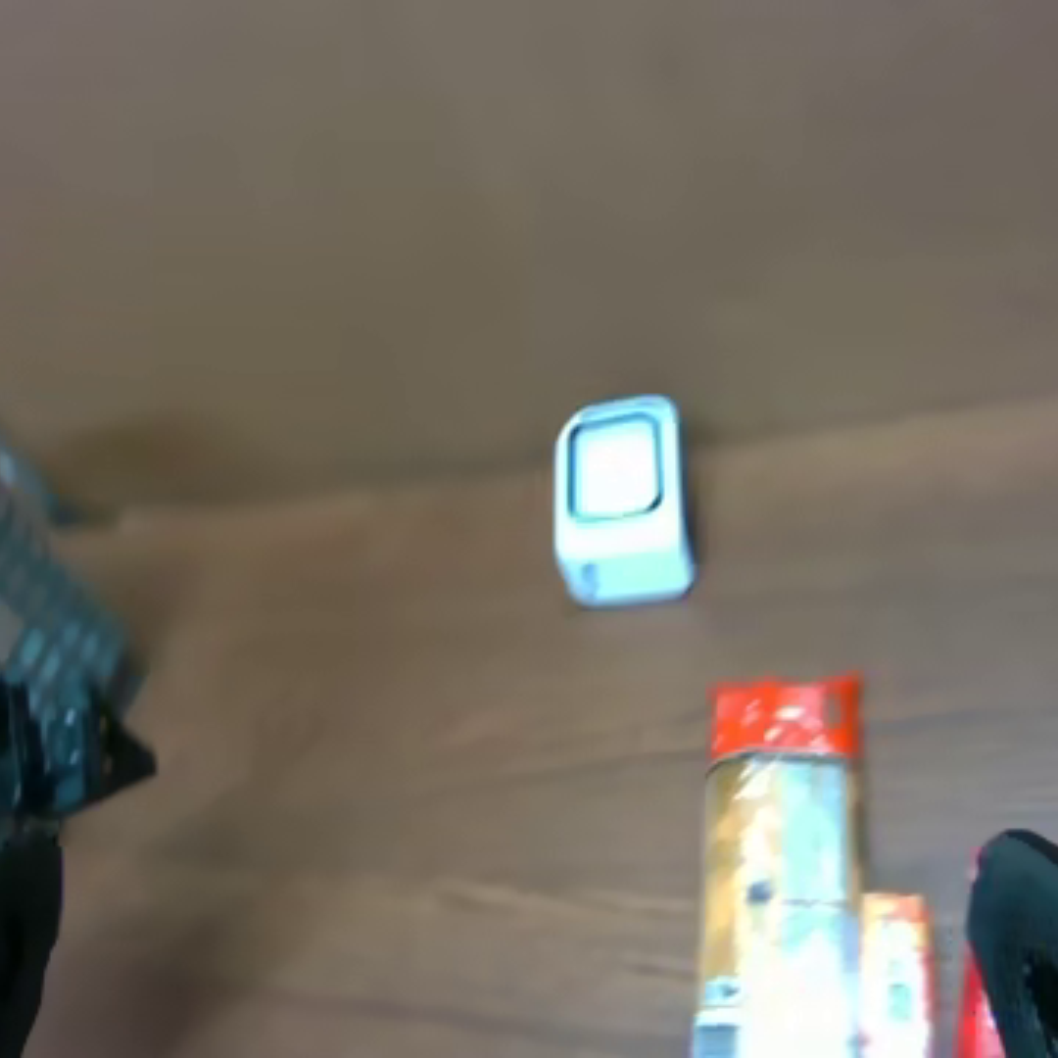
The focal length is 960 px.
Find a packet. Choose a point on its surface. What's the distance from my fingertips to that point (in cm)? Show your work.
Where the fingertips would meet: pixel (518, 875), depth ≈ 9.5 cm
Packet: pixel (780, 856), depth ≈ 48.9 cm
Forward = object depth − fingertip depth = 48.9 − 9.5 = 39.4 cm
Right of the fingertips ≈ 13.4 cm
Down from the fingertips ≈ 13.5 cm
Straight-line distance = √(forward² + right² + down²) = √(39.4² + 13.4² + 13.5²) = 43.8 cm
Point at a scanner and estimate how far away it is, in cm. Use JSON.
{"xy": [618, 501], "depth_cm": 66.8}
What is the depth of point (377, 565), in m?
0.83
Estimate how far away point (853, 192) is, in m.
0.60
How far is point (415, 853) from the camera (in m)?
0.62
